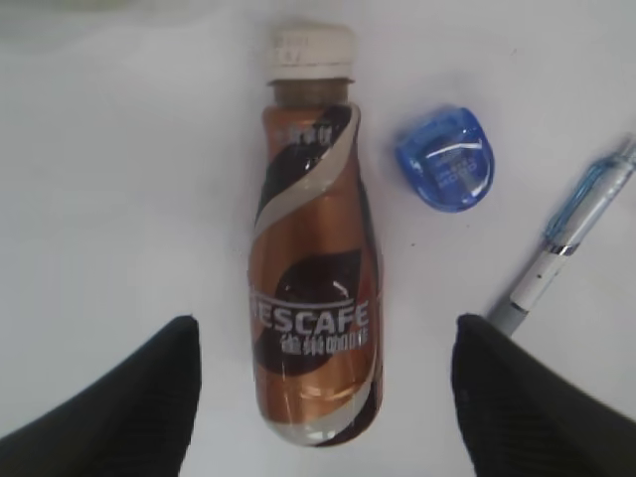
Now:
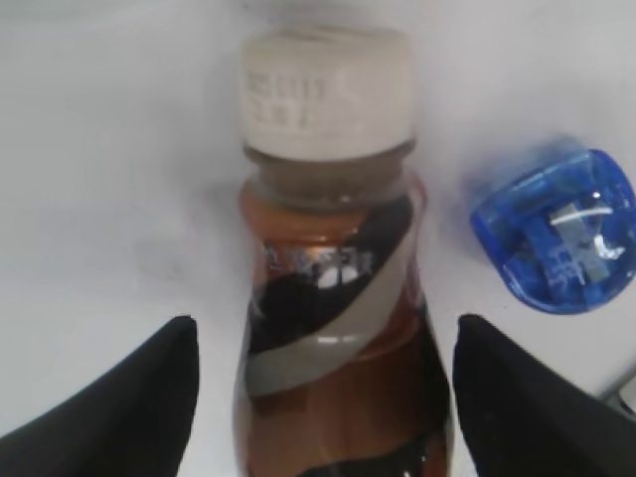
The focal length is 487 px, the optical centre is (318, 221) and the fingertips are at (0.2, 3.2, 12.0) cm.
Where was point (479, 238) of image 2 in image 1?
[399, 162]
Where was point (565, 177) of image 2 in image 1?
[447, 121]
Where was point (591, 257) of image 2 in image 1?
[462, 168]
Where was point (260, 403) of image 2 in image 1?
[272, 227]
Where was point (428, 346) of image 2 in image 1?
[365, 205]
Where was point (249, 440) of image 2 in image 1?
[264, 251]
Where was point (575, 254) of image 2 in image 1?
[452, 166]
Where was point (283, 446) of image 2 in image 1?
[282, 251]
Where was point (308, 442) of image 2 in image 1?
[296, 244]
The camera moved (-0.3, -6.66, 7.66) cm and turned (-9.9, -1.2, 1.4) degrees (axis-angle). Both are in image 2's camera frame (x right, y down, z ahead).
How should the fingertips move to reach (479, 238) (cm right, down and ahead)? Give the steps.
In image 1: (399, 162)
Lens distortion: small
Corrected for the turn = (399, 162) rotated by (9.9, 1.2, -1.4) degrees = (410, 71)
Disparity in y = 71 − 238 = -167 px
Pixels from centre = 71 − 221 = -150 px
Depth = (focal length × move down − pixels from centre × move ahead) / disparity = (487 × (-6.66) − (-150) × 7.66) / (-167) = (-3243.42 − (-1149)) / (-167) = -2094.42 / (-167) = 12.5 cm
Right of the camera = (x − centre x) × depth / focal length = (479 − 318) × 12.5 / 487 = 4.1 cm
Down from the camera = (y − centre y) × depth / focal length = (238 − 221) × 12.5 / 487 = 0.4 cm
From the fingertips = (right, down, depth) − fingertips = (4.1, 0.4, 12.5) − (0.2, 3.2, 12.0) = (3.9, -2.8, 0.5) cm
Between the fingers? no
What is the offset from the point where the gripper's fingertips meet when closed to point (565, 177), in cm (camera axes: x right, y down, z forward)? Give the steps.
In image 1: (447, 121)
Lens distortion: small
Corrected for the turn = (447, 121) rotated by (9.9, 1.2, -1.4) degrees = (462, 25)
Disparity in y = 25 − 177 = -152 px
Pixels from centre = 25 − 221 = -196 px
Depth = (focal length × move down − pixels from centre × move ahead) / disparity = (487 × (-6.66) − (-196) × 7.66) / (-152) = (-3243.42 − (-1501.36)) / (-152) = -1742.06 / (-152) = 11.5 cm
Right of the camera = (x − centre x) × depth / focal length = (565 − 318) × 11.5 / 487 = 5.8 cm
Down from the camera = (y − centre y) × depth / focal length = (177 − 221) × 11.5 / 487 = -1.0 cm
From the fingertips = (right, down, depth) − fingertips = (5.8, -1.0, 11.5) − (0.2, 3.2, 12.0) = (5.6, -4.2, -0.5) cm
Between the fingers? no
